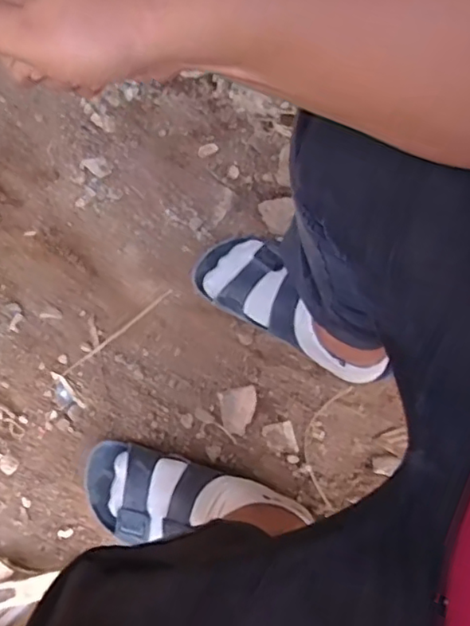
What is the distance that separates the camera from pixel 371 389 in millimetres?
756

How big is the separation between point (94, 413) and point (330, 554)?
0.413 meters

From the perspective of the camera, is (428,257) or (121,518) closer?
(428,257)

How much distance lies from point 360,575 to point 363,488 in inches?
15.20

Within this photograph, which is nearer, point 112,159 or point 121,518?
point 121,518

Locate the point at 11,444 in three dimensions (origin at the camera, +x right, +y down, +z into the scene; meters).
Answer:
(-0.285, 0.166, 0.720)

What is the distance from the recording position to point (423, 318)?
39.6 centimetres

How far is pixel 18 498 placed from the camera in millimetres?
708

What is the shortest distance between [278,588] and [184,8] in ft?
1.061

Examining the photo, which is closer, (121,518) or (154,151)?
(121,518)

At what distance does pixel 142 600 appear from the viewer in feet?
1.134

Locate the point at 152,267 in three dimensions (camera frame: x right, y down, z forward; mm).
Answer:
(-112, -63, 770)

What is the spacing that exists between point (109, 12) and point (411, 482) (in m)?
0.340

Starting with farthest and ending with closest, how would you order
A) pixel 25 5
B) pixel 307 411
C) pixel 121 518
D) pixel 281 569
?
pixel 307 411
pixel 121 518
pixel 281 569
pixel 25 5

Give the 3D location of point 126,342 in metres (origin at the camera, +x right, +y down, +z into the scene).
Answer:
(-0.143, 0.037, 0.746)

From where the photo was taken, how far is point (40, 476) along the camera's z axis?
72.0 cm

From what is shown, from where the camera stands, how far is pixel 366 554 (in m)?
0.381

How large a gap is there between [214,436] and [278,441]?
0.078 meters

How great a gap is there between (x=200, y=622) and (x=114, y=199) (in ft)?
1.879

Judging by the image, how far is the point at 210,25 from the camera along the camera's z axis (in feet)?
0.924

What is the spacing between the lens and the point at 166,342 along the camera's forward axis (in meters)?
0.754

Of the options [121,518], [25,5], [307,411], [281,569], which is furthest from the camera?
[307,411]

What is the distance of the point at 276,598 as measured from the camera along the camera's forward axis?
35.3cm
